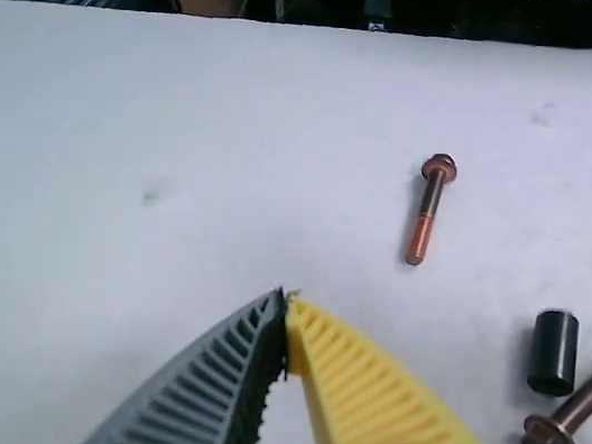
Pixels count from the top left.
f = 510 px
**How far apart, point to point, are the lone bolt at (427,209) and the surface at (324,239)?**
about 5.6 cm

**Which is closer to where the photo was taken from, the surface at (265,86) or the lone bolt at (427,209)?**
the lone bolt at (427,209)

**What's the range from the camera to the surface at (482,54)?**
about 37.6 cm

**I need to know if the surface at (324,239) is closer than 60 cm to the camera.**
yes

